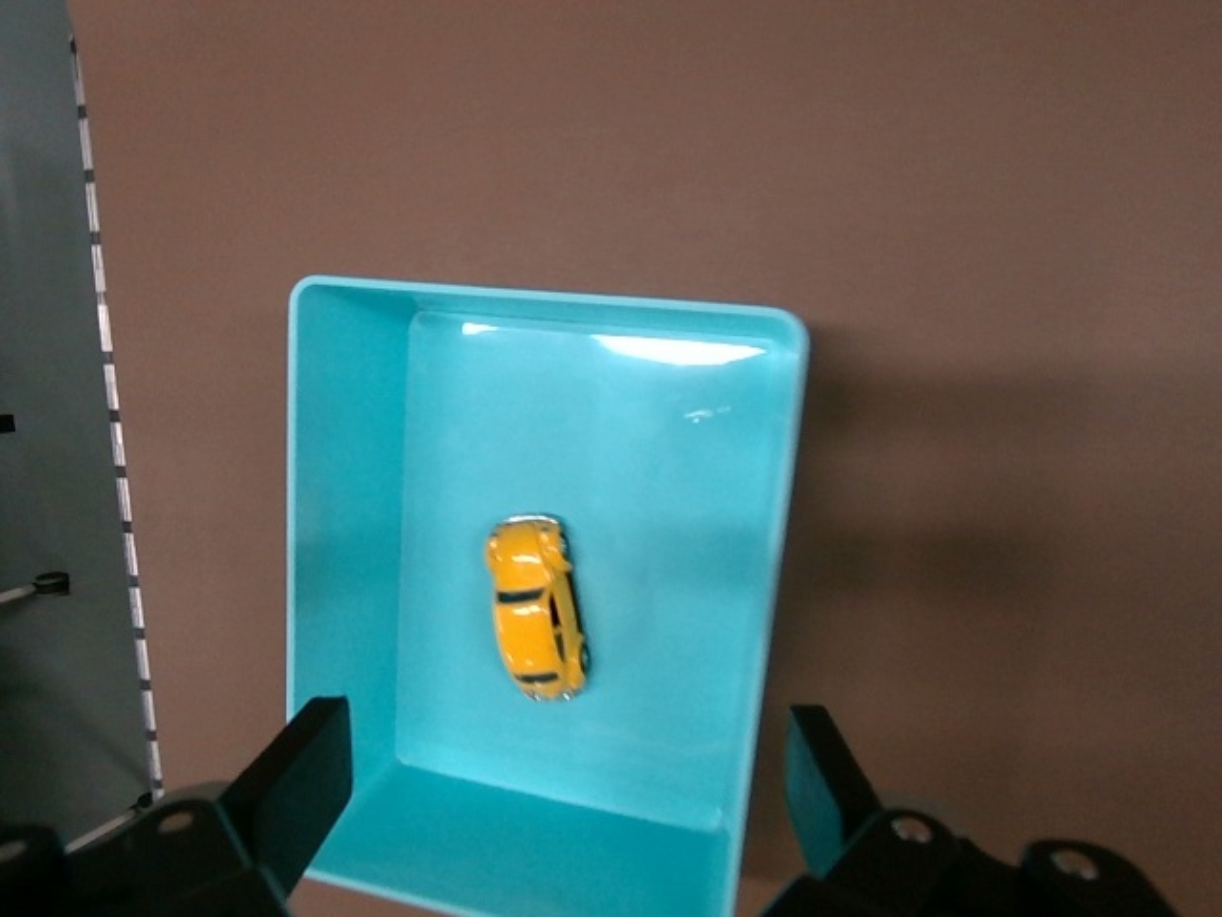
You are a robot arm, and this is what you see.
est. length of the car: 0.109 meters
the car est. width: 0.048 meters
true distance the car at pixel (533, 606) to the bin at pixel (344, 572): 0.109 meters
